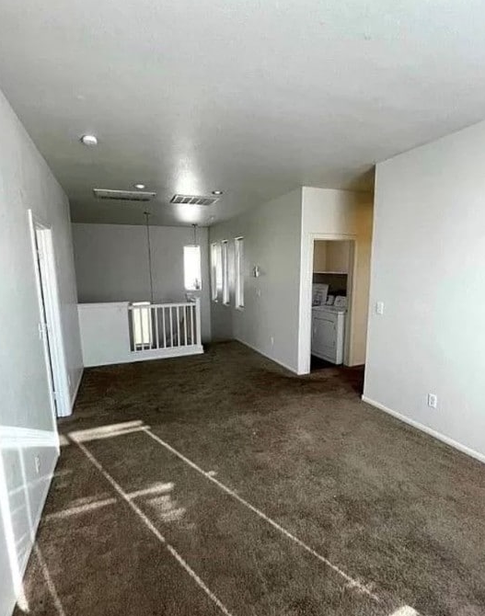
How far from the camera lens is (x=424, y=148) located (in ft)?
9.45

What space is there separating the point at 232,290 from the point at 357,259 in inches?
117

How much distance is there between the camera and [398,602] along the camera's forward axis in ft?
5.03

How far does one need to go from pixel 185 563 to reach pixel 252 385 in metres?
2.58

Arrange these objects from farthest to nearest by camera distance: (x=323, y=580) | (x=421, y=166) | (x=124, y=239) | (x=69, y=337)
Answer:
(x=124, y=239) > (x=69, y=337) > (x=421, y=166) > (x=323, y=580)

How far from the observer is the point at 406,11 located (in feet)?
4.44

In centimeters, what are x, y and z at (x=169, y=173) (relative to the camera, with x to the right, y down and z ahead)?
(-81, -149, 350)

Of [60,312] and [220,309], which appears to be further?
[220,309]

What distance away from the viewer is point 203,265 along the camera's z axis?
27.0 feet

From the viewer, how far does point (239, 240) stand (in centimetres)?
647

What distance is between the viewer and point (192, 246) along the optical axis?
812cm

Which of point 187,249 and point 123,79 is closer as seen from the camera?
point 123,79

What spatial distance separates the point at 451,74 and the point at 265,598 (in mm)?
2872

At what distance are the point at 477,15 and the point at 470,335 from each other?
2098 mm

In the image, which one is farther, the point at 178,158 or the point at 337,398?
the point at 337,398

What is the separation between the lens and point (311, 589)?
1573 millimetres

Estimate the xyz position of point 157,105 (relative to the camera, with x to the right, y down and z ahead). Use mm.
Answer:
(-550, -1311, 2040)

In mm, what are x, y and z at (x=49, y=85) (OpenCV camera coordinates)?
(-1111, -1275, 1784)

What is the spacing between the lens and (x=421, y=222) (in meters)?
2.96

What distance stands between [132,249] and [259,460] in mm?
6157

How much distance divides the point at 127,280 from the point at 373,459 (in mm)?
6490

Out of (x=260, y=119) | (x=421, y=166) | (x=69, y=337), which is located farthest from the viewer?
(x=69, y=337)

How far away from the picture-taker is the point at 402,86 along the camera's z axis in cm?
192
